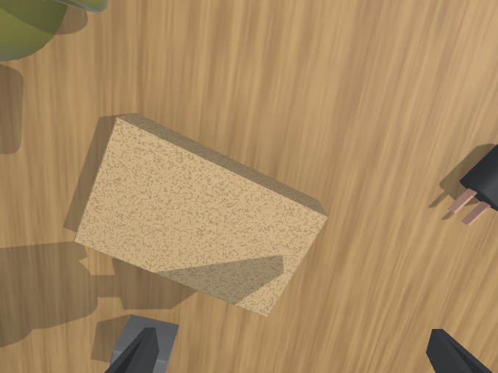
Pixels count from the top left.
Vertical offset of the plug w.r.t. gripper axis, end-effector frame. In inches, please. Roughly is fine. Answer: Up by 1 inch
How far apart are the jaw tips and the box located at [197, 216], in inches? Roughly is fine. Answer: About 3 inches
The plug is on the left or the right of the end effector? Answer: Right
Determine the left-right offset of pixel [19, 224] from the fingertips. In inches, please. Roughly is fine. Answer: Left by 6 inches
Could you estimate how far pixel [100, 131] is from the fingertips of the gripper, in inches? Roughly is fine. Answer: About 6 inches
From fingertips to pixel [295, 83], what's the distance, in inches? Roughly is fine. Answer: About 5 inches
